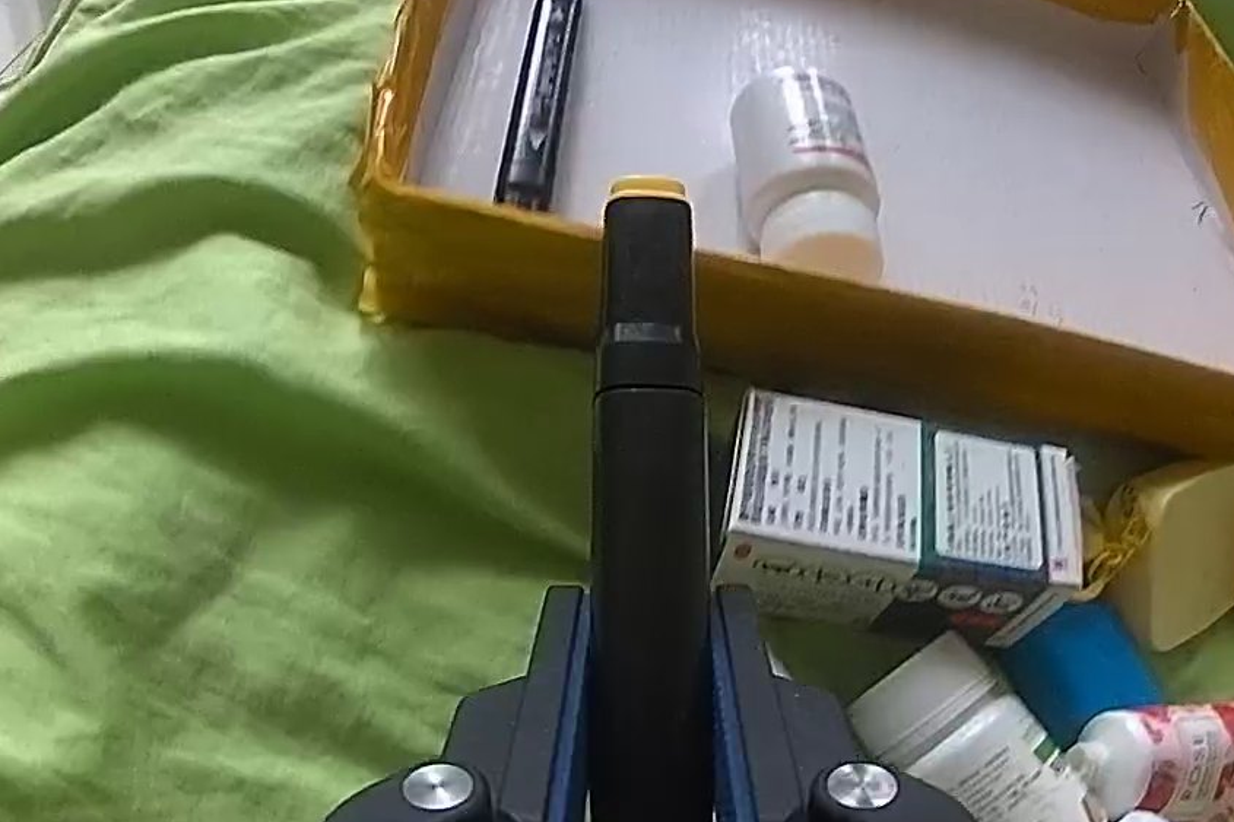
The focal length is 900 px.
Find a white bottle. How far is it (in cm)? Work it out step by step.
Location: (806, 184)
Opposite edges: (738, 185), (870, 170)
Apparent size = √((870 - 738)² + (185 - 170)²) = 133 px
Physical size ≈ 3.4 cm
Depth = focal length · physical size / apparent size = 900 · 3.4 / 133 = 23.0 cm
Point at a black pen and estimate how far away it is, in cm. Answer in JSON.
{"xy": [530, 151], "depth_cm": 22.2}
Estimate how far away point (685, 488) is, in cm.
11.4
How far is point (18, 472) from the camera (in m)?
0.145
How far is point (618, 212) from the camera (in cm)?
13.1
